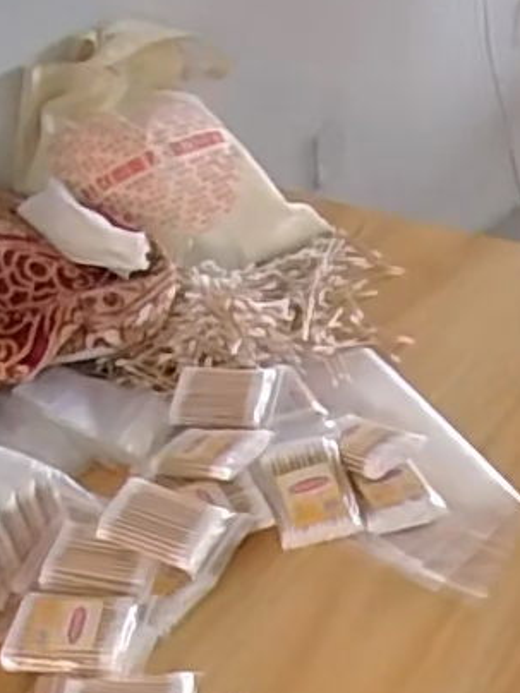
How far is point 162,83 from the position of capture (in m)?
1.117

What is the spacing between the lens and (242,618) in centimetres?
63.1

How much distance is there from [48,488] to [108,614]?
102 mm

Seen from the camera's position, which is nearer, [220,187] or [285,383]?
[285,383]

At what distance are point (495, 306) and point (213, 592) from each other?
45.4 centimetres

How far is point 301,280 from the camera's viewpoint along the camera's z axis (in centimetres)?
98.3

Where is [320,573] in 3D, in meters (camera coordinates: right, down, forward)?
(0.040, 0.152, 0.663)

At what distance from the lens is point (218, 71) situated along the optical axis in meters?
1.146

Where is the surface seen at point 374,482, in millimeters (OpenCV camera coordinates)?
(82, 98, 712)

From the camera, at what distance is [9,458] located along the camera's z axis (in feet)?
2.197

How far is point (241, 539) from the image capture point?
66.2 centimetres

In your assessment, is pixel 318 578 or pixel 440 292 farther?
pixel 440 292

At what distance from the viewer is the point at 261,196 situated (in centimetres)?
99.3

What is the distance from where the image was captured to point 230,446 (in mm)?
715

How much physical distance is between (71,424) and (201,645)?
230 millimetres

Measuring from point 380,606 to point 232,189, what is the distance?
1.550ft

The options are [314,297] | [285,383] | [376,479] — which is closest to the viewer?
[376,479]

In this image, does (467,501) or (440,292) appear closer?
(467,501)

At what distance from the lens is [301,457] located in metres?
0.725

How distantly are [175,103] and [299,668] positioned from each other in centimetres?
61.7

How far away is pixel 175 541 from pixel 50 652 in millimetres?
107

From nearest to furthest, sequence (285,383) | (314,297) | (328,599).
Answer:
(328,599), (285,383), (314,297)

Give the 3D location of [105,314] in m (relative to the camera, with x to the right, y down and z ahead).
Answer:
(-0.124, -0.025, 0.795)
